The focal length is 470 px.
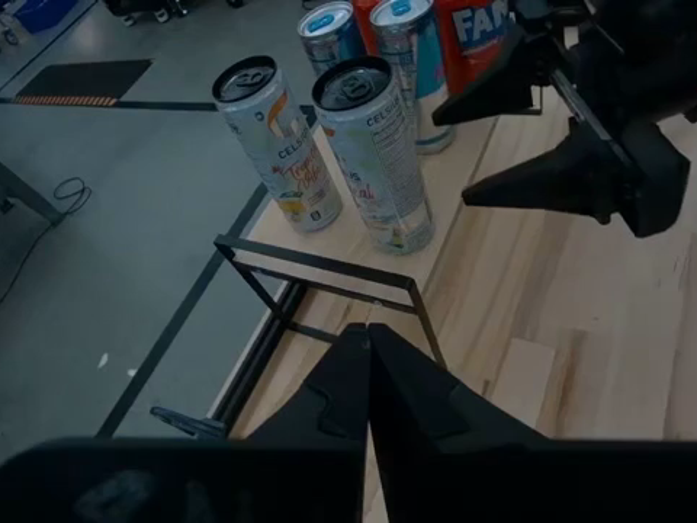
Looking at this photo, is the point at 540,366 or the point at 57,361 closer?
the point at 540,366

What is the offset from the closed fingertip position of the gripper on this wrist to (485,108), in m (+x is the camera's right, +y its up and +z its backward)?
(0.092, 0.128, -0.227)

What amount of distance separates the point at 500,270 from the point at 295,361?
25.5cm

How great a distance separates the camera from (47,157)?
2905 millimetres

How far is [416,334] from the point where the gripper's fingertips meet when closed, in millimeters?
422

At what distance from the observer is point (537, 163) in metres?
0.26

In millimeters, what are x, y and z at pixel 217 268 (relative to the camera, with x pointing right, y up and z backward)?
(-527, -26, -1862)

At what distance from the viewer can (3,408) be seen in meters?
1.78

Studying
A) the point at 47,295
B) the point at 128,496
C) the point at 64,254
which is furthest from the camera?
the point at 64,254

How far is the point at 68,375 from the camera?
5.822 feet

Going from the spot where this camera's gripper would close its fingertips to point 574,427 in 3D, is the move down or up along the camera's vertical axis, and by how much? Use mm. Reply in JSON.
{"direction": "down", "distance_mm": 128}

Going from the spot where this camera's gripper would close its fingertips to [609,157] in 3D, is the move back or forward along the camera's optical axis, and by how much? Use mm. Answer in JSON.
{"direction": "forward", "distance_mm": 127}

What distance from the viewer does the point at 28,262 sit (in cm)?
230.7

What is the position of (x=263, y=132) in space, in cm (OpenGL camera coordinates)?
(-6.5, 9.7, -35.5)

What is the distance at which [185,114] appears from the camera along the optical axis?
8.764 feet

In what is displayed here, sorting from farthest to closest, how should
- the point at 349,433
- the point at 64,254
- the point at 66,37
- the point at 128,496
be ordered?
1. the point at 66,37
2. the point at 64,254
3. the point at 349,433
4. the point at 128,496

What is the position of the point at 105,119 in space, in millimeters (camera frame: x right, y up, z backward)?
(-1563, 910, -2942)

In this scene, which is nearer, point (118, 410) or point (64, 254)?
point (118, 410)

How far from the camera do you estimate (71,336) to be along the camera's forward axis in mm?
1893

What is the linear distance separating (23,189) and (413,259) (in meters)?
2.54

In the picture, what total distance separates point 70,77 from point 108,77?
0.49m

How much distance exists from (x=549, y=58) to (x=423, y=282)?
0.592 feet

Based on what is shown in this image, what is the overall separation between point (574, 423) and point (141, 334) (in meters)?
1.69

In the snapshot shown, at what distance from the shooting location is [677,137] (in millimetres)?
563

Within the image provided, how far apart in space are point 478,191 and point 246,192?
190.1cm

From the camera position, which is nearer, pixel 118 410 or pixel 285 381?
pixel 285 381

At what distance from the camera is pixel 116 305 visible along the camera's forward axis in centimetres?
191.7
